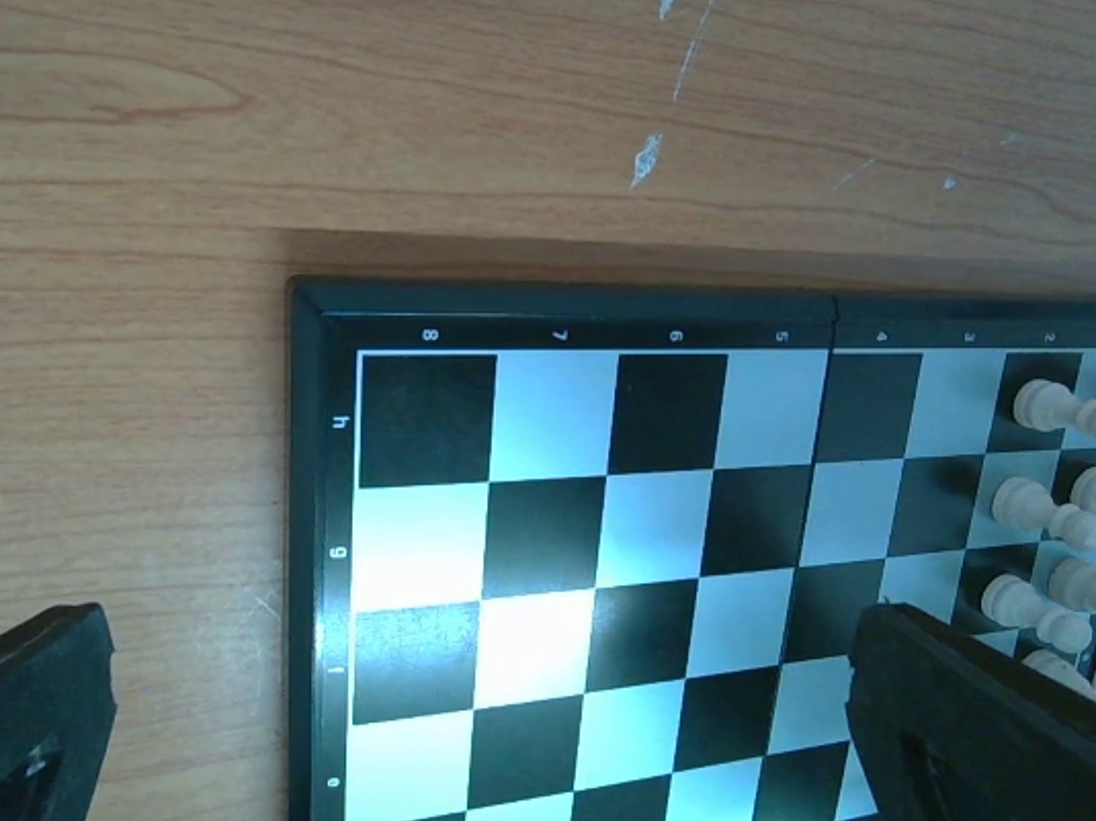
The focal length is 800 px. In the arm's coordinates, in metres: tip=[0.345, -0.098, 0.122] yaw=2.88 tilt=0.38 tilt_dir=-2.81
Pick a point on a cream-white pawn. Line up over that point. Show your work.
Cream-white pawn: pixel (1023, 504)
Where the gripper would land: (352, 431)
Offset right in the image ≈ 0.201 m
Offset up in the image ≈ -0.040 m
Image right, in the arm's axes = (cos(yaw), sin(yaw)) = (cos(2.88), sin(2.88)) = (-0.966, 0.259)
Image up, in the arm's axes = (-sin(yaw), cos(yaw)) = (-0.259, -0.966)
Move = offset right · image right + offset up · image up = 0.201 · (-0.966, 0.259) + (-0.040) · (-0.259, -0.966) = (-0.184, 0.091) m
New position = tip + move = (0.345, -0.098) + (-0.184, 0.091) = (0.161, -0.007) m
Distance to move = √((-0.184)² + 0.091²) = 0.205 m
Lined up already (within 0.02 m)? 0.205 ≥ 0.02, so no
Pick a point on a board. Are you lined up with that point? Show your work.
Board: pixel (603, 521)
Where the gripper would land: (352, 431)
Offset right in the image ≈ 0.064 m
Offset up in the image ≈ -0.030 m
Image right, in the arm's axes = (cos(yaw), sin(yaw)) = (cos(2.88), sin(2.88)) = (-0.966, 0.259)
Image up, in the arm's axes = (-sin(yaw), cos(yaw)) = (-0.259, -0.966)
Move = offset right · image right + offset up · image up = 0.064 · (-0.966, 0.259) + (-0.030) · (-0.259, -0.966) = (-0.054, 0.046) m
New position = tip + move = (0.345, -0.098) + (-0.054, 0.046) = (0.291, -0.052) m
Distance to move = √((-0.054)² + 0.046²) = 0.071 m
Lined up (within 0.02 m)? 0.071 ≥ 0.02, so no
